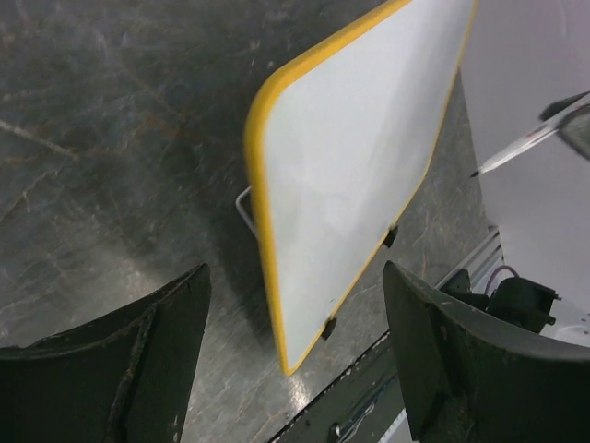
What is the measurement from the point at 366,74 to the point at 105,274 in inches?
8.61

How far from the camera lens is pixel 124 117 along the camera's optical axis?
0.886 feet

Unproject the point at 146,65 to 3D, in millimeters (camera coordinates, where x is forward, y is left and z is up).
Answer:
(283, 122, 123)

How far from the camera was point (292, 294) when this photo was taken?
24.4cm

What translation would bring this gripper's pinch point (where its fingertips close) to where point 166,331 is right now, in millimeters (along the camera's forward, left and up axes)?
(-51, 34, -10)

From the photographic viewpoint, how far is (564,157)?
0.660m

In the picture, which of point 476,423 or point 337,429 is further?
point 337,429

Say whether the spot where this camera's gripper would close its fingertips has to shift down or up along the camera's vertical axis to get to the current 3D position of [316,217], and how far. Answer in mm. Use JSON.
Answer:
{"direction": "up", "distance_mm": 23}

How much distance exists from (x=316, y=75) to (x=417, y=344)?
0.113 meters

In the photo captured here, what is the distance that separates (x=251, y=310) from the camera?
1.111 ft

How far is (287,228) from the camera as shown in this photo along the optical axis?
19.3 centimetres

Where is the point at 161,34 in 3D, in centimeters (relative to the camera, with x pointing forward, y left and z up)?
(29.3, 11.4, 15.4)

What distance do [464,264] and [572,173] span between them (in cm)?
26.0

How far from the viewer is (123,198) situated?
26.6 cm

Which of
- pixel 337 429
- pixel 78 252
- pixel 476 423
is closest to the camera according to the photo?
pixel 476 423

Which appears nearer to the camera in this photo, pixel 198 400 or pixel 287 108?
pixel 287 108

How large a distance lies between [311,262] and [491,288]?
2.135ft

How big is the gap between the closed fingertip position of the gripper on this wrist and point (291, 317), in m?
0.124

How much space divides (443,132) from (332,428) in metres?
0.508

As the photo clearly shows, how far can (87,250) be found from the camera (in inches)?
9.77

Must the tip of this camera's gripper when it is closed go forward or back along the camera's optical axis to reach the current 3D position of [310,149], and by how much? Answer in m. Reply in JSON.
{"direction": "forward", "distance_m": 0.029}

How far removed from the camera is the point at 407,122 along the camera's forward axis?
315mm

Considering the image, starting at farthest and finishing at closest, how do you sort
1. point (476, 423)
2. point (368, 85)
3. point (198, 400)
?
point (198, 400)
point (368, 85)
point (476, 423)

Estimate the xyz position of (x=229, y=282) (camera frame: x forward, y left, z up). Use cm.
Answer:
(32.4, 6.4, -5.4)

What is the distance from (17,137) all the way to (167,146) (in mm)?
97

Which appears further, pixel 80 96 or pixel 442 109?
pixel 442 109

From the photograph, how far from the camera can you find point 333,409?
0.407 meters
